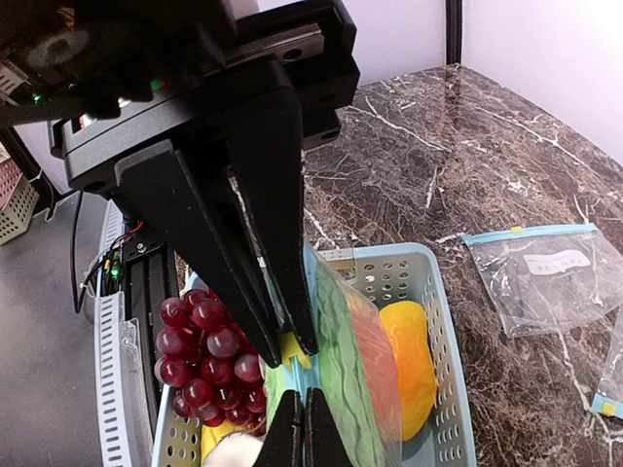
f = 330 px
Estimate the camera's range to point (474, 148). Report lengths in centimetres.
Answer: 45.7 cm
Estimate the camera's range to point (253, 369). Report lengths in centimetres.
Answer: 19.5 cm
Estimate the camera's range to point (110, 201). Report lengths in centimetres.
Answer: 53.9 cm
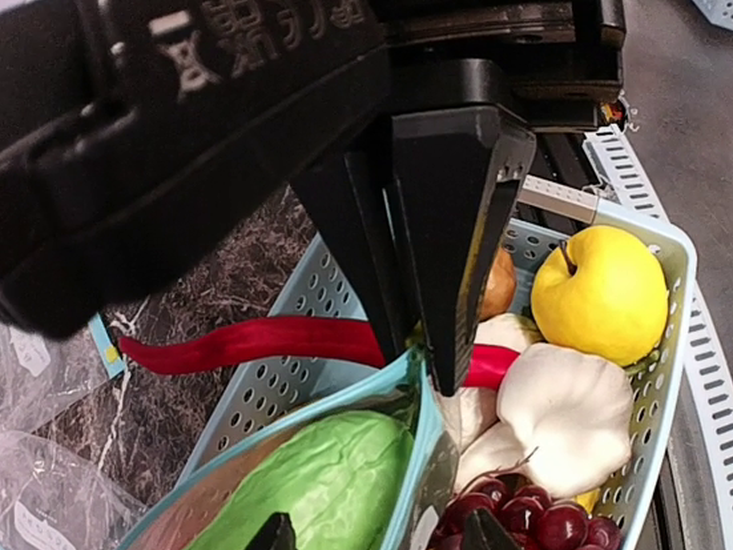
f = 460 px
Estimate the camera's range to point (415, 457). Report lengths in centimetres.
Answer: 11.0 cm
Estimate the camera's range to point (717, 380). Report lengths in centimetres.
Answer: 24.7 cm
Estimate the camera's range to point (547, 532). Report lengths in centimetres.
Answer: 14.3 cm
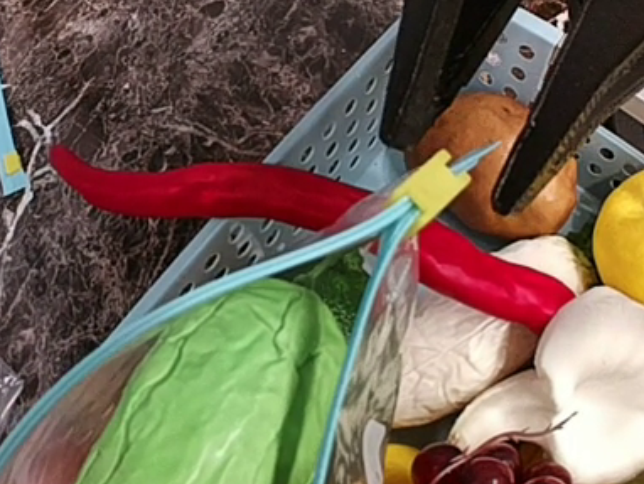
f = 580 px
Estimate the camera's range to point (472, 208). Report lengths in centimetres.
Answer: 26.2 cm
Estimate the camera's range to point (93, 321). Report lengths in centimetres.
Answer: 28.6 cm
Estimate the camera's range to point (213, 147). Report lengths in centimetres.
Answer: 32.1 cm
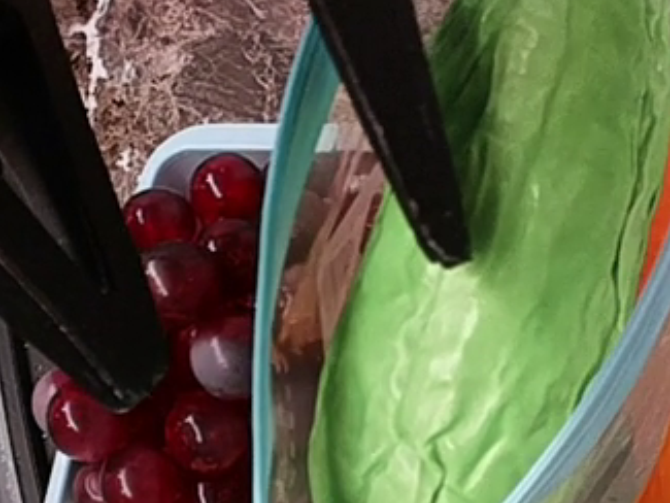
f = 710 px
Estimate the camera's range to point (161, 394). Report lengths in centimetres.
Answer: 16.7 cm
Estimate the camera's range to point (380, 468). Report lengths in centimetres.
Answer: 8.5 cm
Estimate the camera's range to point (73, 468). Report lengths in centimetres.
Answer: 18.9 cm
